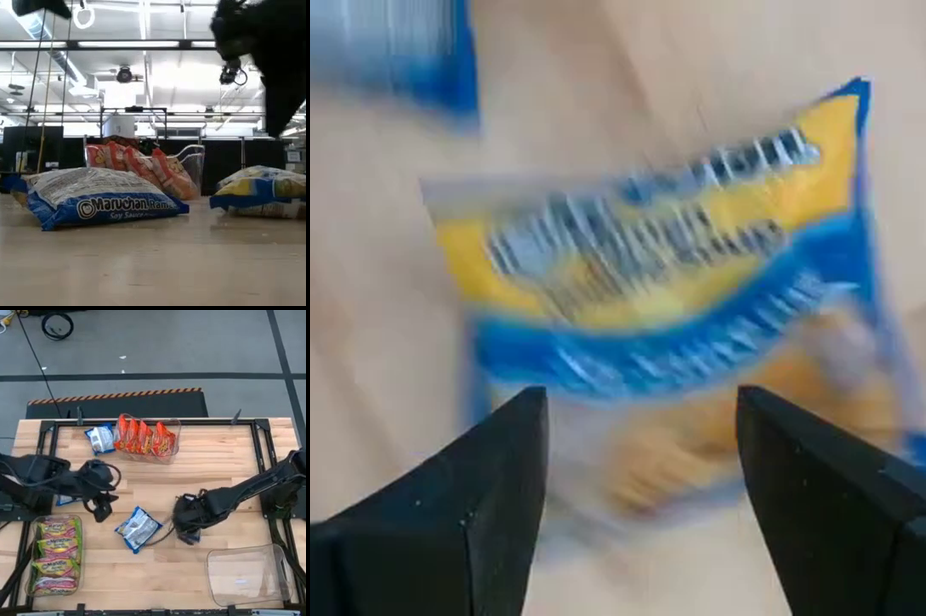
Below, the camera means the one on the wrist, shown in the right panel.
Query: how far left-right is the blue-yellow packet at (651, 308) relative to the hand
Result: Right 4 mm
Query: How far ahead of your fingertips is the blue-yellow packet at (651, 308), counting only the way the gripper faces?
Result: Roughly 42 mm
